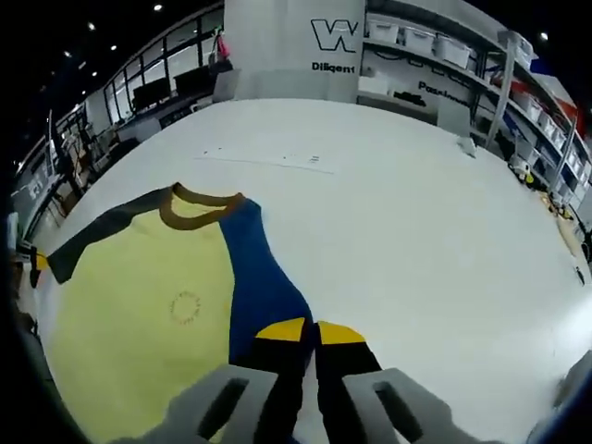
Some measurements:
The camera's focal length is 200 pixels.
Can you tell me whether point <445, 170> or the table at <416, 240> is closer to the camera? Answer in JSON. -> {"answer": "table at <416, 240>"}
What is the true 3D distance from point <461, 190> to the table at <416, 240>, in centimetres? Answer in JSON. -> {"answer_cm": 20.7}
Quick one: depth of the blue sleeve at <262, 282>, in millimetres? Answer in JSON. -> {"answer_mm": 146}
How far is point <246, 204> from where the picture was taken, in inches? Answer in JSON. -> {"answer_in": 8.6}
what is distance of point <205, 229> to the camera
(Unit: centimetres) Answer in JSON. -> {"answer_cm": 19.4}
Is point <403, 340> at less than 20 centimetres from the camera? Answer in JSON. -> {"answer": true}
